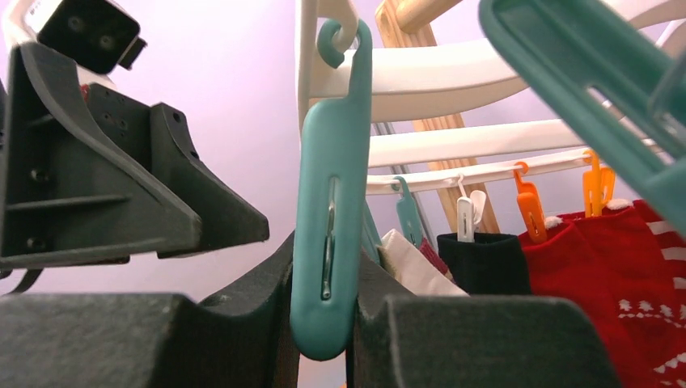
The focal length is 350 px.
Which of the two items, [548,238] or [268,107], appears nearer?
[548,238]

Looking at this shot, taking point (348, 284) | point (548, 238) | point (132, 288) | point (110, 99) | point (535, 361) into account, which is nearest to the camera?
point (535, 361)

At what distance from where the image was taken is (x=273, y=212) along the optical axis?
0.715m

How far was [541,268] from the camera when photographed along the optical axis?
302mm

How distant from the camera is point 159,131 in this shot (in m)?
0.215

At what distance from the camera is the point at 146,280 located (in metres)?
0.619

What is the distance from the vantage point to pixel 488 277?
0.920 ft

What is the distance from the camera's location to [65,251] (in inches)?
5.36

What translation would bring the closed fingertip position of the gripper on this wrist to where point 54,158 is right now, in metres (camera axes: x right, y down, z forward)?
(-0.122, -0.035, 0.005)

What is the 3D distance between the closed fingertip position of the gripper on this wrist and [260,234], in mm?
47

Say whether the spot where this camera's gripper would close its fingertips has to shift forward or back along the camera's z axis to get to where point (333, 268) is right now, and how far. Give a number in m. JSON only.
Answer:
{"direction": "back", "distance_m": 0.065}

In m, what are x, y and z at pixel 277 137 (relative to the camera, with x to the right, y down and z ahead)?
(-0.129, -0.112, 0.720)

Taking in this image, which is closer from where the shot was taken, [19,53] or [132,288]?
[19,53]

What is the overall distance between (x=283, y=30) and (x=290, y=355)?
76.1 centimetres

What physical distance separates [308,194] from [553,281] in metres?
0.304

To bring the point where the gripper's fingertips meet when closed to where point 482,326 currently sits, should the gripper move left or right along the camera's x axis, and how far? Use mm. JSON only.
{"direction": "right", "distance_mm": 19}

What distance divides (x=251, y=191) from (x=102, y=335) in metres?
0.684

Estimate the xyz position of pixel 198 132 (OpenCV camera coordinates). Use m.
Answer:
(-0.267, -0.112, 0.657)

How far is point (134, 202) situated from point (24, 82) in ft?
0.252

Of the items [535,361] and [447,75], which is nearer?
[535,361]

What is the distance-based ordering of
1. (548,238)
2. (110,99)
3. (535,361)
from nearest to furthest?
(535,361), (110,99), (548,238)

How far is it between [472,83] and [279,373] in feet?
0.381

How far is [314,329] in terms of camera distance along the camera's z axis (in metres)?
0.081

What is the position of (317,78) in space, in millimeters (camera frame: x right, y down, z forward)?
(-6, -32, 98)

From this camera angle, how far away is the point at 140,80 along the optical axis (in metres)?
0.621

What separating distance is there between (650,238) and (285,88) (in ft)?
2.082

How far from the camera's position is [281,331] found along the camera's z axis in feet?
0.243
